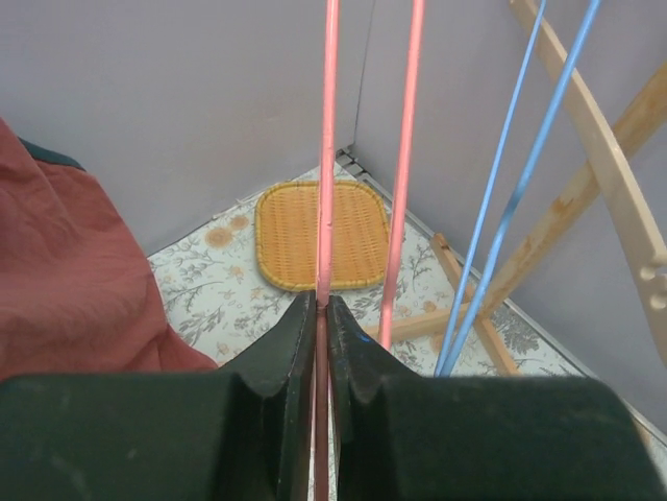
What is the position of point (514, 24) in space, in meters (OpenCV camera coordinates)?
(0.198, -0.241, 0.423)

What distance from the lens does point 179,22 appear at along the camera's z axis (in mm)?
428

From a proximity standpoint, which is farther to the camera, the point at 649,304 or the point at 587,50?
the point at 587,50

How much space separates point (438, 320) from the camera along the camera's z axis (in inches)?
20.24

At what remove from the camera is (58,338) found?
26.1cm

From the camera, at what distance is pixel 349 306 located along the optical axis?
0.56 meters

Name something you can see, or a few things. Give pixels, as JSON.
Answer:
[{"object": "pink hanger", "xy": [328, 157]}, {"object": "blue hanger", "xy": [520, 187]}]

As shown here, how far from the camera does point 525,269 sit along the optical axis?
0.45 m

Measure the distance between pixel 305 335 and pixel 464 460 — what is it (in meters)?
0.08

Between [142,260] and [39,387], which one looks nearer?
[39,387]

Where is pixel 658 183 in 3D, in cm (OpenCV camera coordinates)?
(32.3, -6.9, 39.1)

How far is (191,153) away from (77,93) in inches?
6.28

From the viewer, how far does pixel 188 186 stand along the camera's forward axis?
1.897 feet

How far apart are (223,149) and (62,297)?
0.35 m

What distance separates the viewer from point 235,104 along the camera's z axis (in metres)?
0.54

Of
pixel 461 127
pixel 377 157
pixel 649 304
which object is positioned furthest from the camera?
pixel 377 157

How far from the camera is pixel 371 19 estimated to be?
585mm

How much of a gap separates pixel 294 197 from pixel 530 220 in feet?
1.12
